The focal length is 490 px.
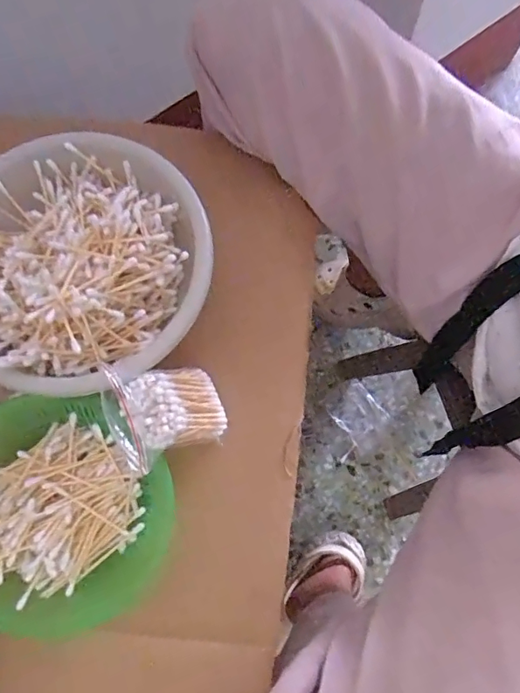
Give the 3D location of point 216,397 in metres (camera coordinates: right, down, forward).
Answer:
(-0.034, 0.041, 0.383)

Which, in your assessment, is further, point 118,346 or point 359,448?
point 359,448

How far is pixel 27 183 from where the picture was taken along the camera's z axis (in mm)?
398

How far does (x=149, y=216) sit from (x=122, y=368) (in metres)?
0.12

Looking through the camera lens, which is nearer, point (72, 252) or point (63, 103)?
point (72, 252)

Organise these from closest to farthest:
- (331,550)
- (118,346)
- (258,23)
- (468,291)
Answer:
1. (118,346)
2. (258,23)
3. (468,291)
4. (331,550)

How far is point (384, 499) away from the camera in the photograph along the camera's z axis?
0.80 m

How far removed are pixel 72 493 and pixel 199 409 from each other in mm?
110

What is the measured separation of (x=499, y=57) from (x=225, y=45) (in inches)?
34.34

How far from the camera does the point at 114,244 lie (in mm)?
360

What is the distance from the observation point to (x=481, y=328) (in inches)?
17.08

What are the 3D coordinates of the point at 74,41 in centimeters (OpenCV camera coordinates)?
(-14.5, -23.6, 40.5)

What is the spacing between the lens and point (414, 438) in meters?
0.82

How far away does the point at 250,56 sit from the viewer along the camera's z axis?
1.354ft

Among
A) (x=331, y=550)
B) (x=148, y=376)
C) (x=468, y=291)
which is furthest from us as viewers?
(x=331, y=550)

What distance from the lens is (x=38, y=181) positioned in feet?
1.32

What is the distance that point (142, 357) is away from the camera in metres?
0.33

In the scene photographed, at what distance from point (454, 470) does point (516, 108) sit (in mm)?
914

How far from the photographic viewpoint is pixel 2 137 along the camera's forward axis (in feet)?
1.61

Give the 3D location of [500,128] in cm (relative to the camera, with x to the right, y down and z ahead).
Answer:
(19.4, -17.3, 40.9)

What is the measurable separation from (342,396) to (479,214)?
1.515 ft

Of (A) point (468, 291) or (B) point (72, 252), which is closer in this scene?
(B) point (72, 252)
